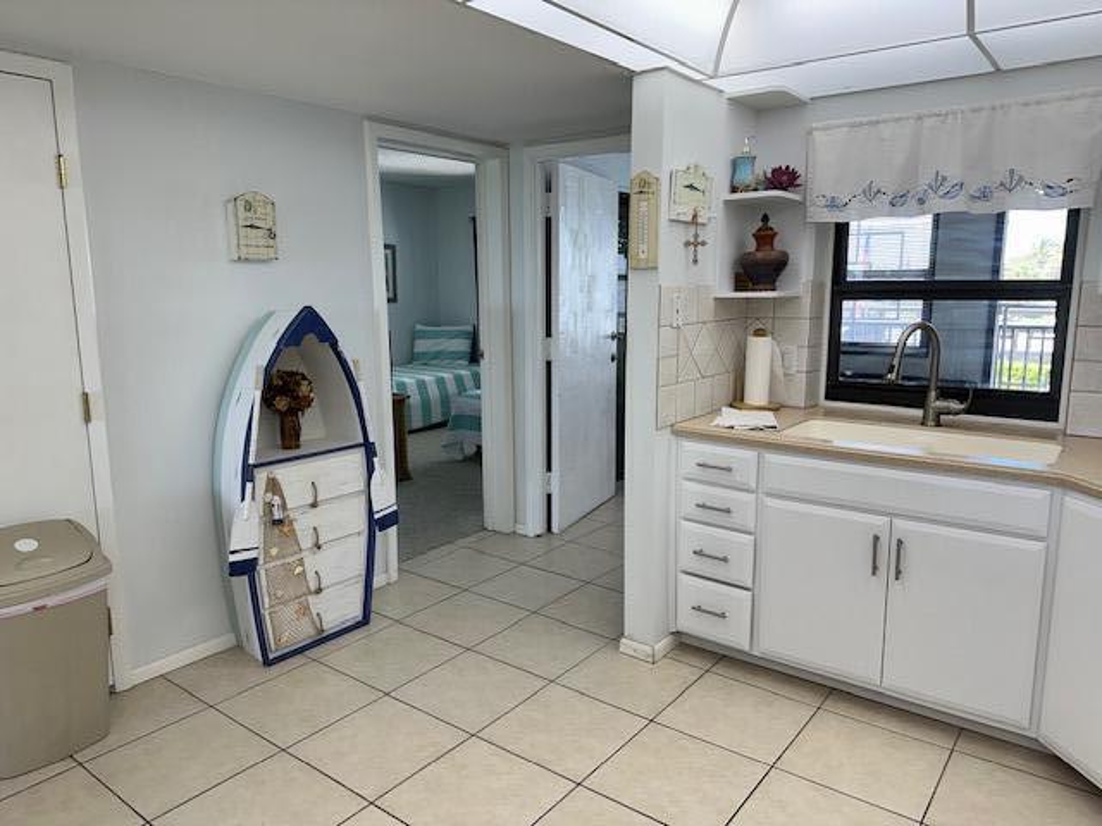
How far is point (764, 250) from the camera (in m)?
2.984
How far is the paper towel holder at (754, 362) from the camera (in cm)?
308.8
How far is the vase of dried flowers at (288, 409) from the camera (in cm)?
291.4
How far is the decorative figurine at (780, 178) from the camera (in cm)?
291.4
